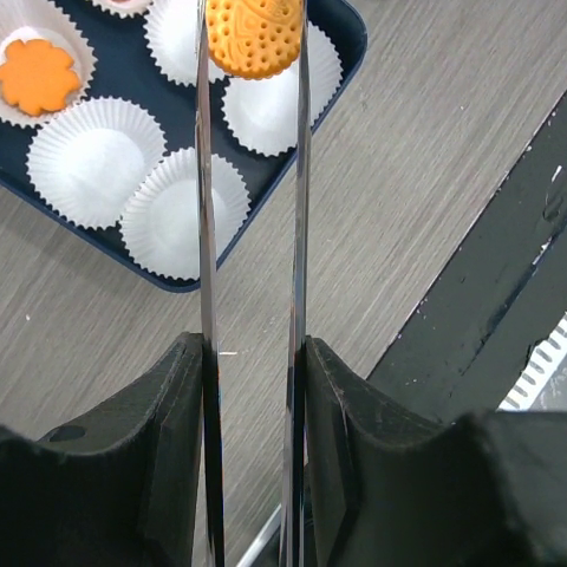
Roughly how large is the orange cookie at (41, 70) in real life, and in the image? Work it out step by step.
Actual span: about 4.0 cm
Edges: (22, 110), (54, 46)
Span in the image = sqrt((54 - 22)^2 + (110 - 46)^2) = 72 px
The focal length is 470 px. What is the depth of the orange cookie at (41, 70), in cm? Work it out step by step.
Distance from the camera = focal length * actual span / span in the image = 470 * 4.0 / 72 = 26.1 cm
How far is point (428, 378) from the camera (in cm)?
34.2
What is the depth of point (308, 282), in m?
0.32
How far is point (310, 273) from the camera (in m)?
0.32
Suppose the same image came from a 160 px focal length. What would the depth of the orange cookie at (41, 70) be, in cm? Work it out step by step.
Distance from the camera = focal length * actual span / span in the image = 160 * 4.0 / 72 = 8.9 cm
